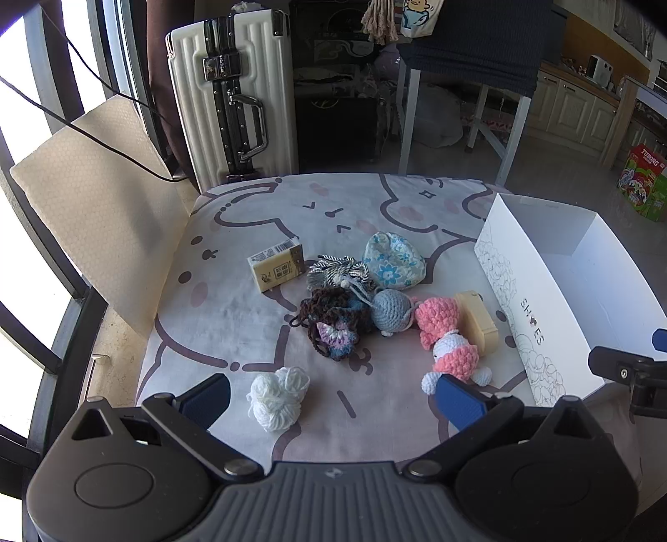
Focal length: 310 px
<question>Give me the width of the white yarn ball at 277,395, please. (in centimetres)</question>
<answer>About 5.5 cm.</answer>
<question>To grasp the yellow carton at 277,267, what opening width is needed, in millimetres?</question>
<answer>About 75 mm.</answer>
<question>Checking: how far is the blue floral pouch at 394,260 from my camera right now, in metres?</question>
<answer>About 0.433 m.</answer>
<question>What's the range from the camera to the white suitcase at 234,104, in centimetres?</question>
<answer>About 48.6 cm.</answer>
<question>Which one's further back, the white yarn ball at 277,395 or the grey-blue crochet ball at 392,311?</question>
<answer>The grey-blue crochet ball.</answer>
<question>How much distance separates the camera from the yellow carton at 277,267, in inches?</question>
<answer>About 16.3 in.</answer>
